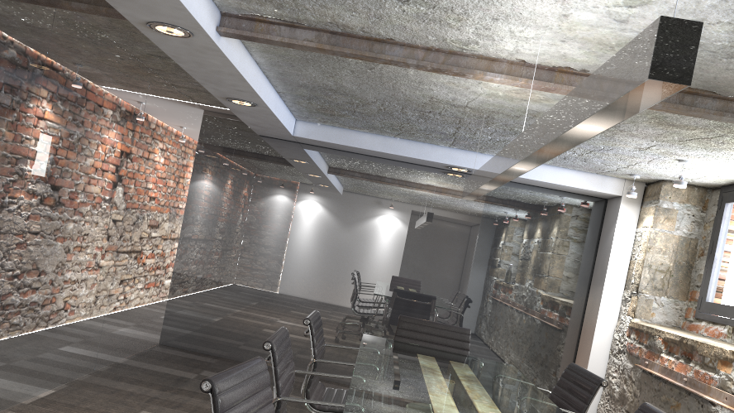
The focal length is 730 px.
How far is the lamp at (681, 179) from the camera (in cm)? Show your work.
Opposite edges: (682, 158), (679, 189)
Real span ≈ 19.2 cm
Span in the image = √((682 − 679)² + (189 − 158)²) = 31 px
Depth = focal length × real span / span in the image = 730 × 19.2 / 31 = 452.1 cm
